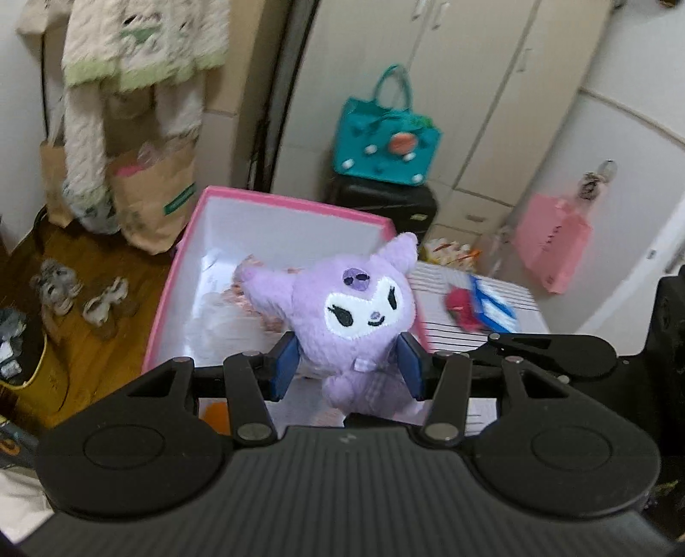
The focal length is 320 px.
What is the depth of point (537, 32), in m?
0.744
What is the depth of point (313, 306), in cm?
15.2
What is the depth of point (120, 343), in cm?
84.1
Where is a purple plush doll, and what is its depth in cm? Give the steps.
Position in the image: (346, 308)
Edges: (326, 259), (354, 412)
Size in the image = √((354 − 326)² + (412 − 259)²) = 156 px
Real size ≈ 8.1 cm
Distance = focal length × real size / size in the image = 320 × 8.1 / 156 = 16.6 cm
